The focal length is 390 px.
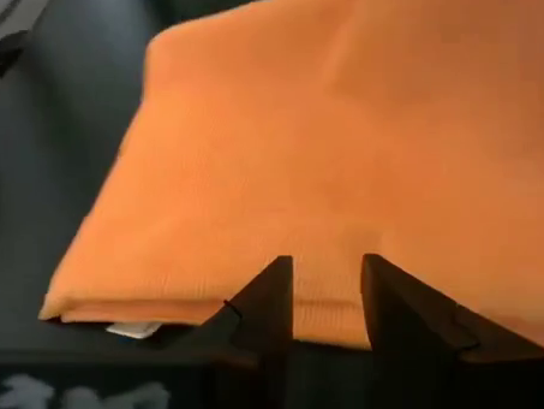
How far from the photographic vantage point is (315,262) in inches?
6.24

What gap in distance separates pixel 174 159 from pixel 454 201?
0.453ft

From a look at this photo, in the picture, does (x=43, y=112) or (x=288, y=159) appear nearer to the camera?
(x=288, y=159)

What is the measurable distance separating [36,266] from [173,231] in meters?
0.079

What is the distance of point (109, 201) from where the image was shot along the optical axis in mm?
204

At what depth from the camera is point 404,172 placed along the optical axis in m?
0.169

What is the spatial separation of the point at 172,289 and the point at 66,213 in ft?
0.304

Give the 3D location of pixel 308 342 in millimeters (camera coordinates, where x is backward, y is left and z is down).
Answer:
(-152, -14, 54)

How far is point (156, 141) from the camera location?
21.8 centimetres

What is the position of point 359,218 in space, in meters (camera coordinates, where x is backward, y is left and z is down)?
(-0.165, -0.038, 0.006)

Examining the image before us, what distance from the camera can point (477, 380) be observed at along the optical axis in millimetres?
51

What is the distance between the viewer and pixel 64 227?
0.692ft

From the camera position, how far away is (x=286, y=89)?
20.7 centimetres

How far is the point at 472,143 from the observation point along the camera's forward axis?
0.161m

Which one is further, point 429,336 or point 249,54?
point 249,54

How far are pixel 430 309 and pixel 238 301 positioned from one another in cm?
3.6

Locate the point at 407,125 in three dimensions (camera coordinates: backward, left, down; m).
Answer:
(-0.176, -0.062, -0.036)

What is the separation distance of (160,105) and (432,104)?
0.151m

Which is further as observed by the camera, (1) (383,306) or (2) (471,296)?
(2) (471,296)

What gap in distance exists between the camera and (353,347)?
0.479 ft

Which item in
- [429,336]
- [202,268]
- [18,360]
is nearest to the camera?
[18,360]

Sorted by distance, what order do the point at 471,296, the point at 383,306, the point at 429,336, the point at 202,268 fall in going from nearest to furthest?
the point at 429,336 → the point at 383,306 → the point at 471,296 → the point at 202,268

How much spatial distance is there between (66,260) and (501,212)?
19.2cm
